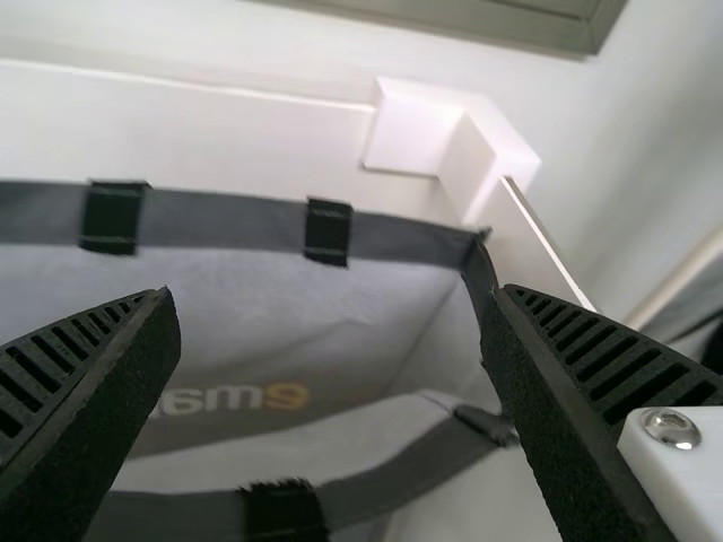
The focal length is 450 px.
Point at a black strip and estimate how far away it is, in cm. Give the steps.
Location: (109, 232)
Edge pixels: (106, 253), (118, 183)
Size in pixels = sqrt((118 - 106)^2 + (253 - 183)^2) = 71 px
Real size: about 3.6 cm
Distance = focal length * real size / size in pixels = 450 * 3.6 / 71 = 22.8 cm
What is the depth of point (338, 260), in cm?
25.9
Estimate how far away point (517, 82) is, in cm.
50.2
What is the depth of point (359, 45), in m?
0.448
